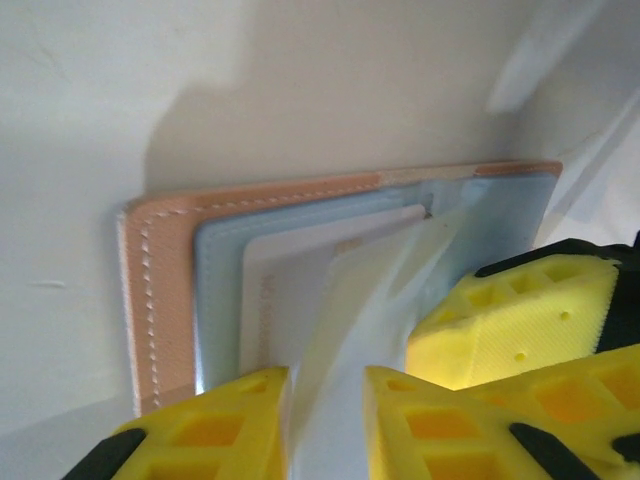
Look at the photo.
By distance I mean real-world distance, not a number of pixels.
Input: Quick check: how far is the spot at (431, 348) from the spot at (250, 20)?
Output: Estimated: 9.5 cm.
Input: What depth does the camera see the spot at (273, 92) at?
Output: Around 7.3 cm.
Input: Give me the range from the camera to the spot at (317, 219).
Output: 8.9 cm, roughly.
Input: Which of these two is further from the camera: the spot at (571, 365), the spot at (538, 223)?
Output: That would be the spot at (538, 223).
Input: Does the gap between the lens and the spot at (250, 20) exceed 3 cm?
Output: Yes.
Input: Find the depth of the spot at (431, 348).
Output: The camera is 11.5 cm from the spot at (431, 348).
